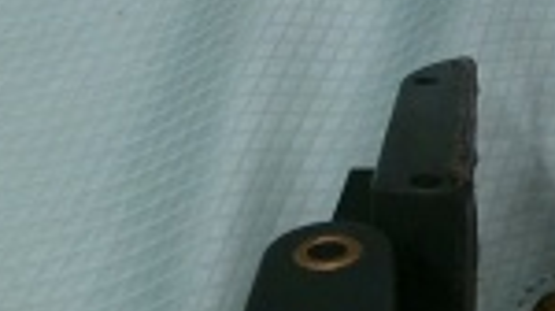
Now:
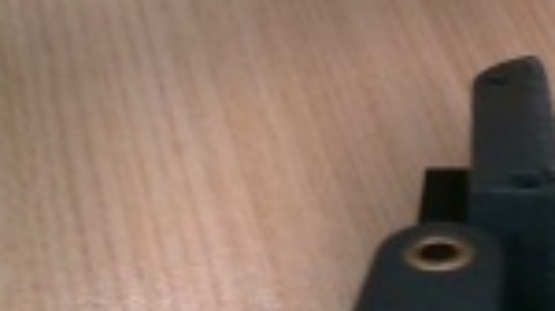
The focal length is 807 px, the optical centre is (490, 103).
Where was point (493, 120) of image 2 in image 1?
on the gripper
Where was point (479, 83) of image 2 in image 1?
on the gripper
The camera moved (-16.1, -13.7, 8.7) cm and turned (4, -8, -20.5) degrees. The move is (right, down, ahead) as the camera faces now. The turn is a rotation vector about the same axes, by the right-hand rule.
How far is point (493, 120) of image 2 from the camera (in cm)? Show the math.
Match in image 1: it moves with the camera, so can't triangulate
Estimated depth ~ 8.8 cm
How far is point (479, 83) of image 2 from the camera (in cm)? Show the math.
Match in image 1: it moves with the camera, so can't triangulate
Estimated depth ~ 9.6 cm
